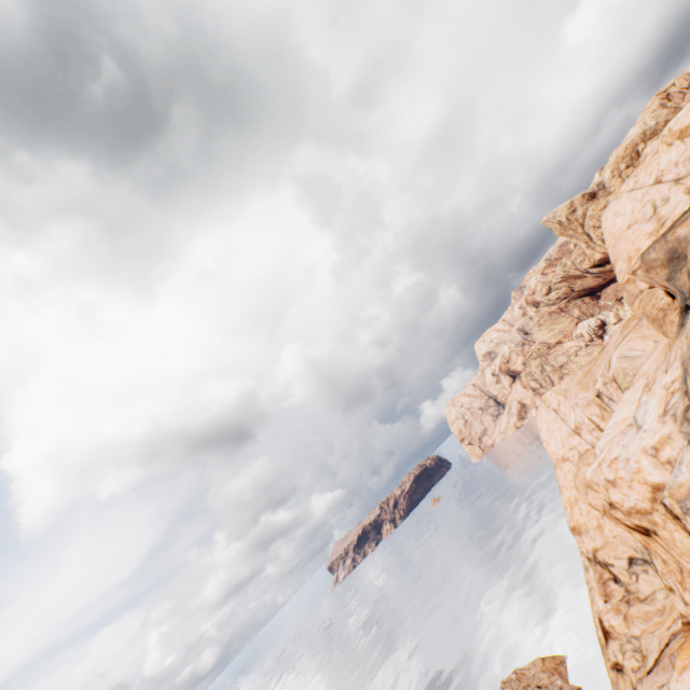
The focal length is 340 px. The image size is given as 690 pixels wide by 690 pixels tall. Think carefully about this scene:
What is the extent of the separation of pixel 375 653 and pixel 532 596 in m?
47.5

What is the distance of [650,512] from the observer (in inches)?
490

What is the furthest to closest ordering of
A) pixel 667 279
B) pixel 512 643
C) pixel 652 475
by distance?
pixel 512 643 > pixel 667 279 > pixel 652 475

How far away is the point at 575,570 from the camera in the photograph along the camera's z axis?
150ft

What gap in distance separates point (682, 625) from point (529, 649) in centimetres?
3078

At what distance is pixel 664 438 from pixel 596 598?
32.1 m

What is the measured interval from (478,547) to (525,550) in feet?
67.9

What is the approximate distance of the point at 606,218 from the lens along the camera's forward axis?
1234 inches

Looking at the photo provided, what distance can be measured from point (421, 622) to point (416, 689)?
18.7 m

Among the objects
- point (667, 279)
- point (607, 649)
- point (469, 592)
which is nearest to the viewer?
point (667, 279)

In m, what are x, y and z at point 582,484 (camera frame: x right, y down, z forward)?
(22.74, 13.35, 33.00)

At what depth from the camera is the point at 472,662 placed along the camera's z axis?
47.4 metres

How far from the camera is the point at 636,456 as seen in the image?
1220cm

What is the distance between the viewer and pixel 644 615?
94.8ft

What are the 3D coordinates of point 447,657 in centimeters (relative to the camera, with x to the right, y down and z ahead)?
(1586, 4809, 5316)

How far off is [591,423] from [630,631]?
17.1 m

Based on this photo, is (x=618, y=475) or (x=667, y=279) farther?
(x=667, y=279)

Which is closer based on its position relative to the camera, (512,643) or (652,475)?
(652,475)

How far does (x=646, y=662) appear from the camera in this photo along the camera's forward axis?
85.3 ft

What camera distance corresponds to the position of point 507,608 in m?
50.9

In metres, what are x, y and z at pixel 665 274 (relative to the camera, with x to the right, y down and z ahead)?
(18.01, -3.97, 19.38)

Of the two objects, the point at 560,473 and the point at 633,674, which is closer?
the point at 633,674

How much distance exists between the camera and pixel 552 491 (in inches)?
2771
